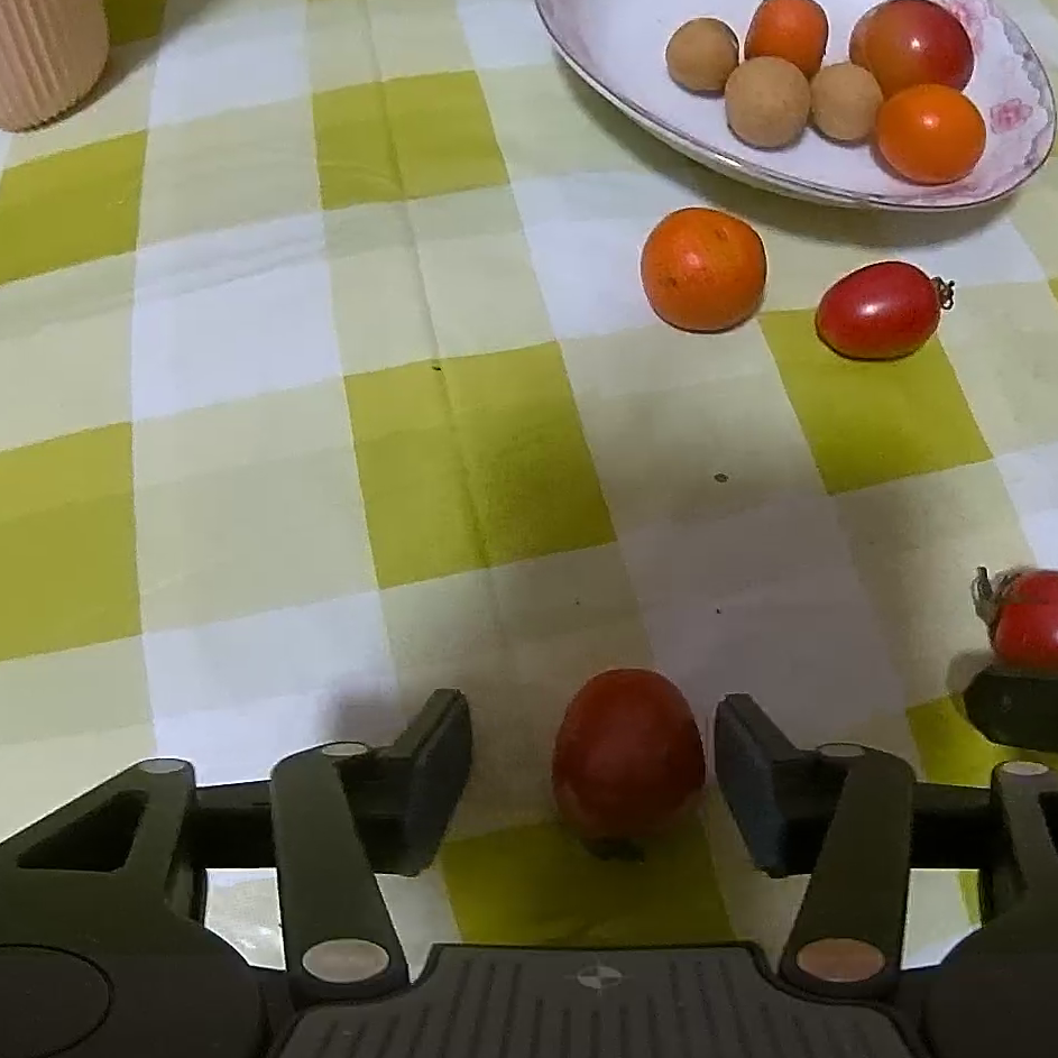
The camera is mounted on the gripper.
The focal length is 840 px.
Query: The plum tomato at <876, 309> is the target. Which way does the large tomato at <627, 759> have to move in the image to reach it, right or left? Format: JSON
Result: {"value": "right"}
Query: Please say whether the large tomato at <627, 759> is narrow enough for gripper fingers that open to 2.1 inches. Format: JSON
Result: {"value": true}
Query: Which horizontal direction does the plum tomato at <876, 309> take toward the mandarin at <704, 269> in this image, right or left? Format: JSON
Result: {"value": "left"}
